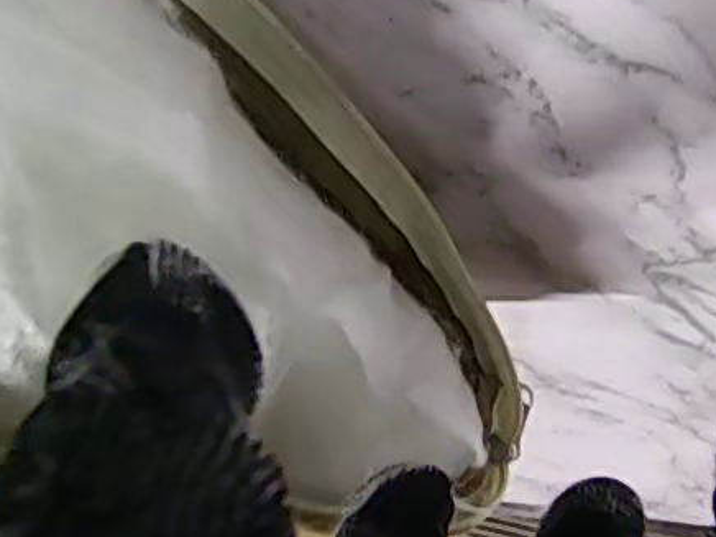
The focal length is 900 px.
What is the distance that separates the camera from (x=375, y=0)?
0.572 ft

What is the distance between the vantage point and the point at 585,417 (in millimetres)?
363

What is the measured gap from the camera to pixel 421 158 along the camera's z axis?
0.722 ft

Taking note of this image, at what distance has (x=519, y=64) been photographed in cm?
17.7

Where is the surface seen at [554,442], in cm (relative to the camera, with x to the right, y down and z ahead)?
(9.1, 8.0, 40.4)

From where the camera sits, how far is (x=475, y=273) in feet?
0.88

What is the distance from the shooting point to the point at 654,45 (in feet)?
0.52

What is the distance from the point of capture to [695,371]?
0.943 feet

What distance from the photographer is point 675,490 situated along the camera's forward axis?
42.5 centimetres

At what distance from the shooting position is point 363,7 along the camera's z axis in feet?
0.58
